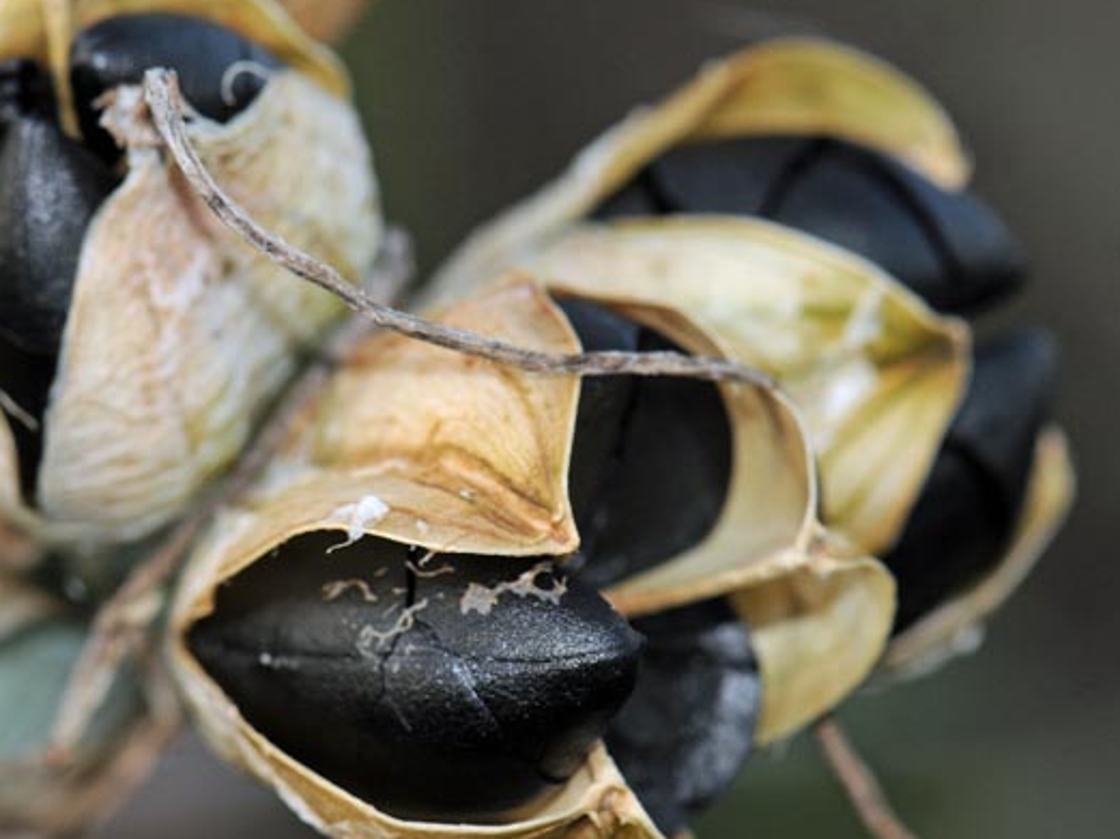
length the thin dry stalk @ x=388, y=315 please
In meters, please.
0.024

